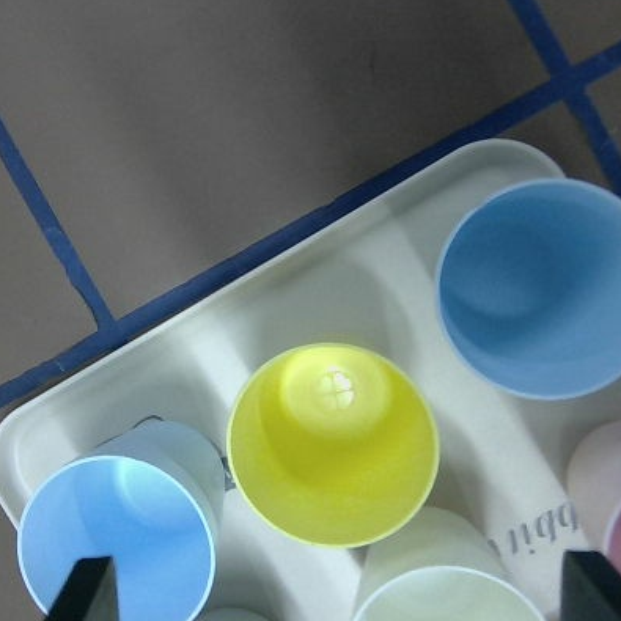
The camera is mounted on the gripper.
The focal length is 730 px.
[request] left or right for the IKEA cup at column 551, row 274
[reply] right
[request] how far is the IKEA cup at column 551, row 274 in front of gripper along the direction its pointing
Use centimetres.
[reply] 16.3cm
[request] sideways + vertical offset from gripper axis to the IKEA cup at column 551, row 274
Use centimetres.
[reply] right by 10.4cm and up by 5.5cm
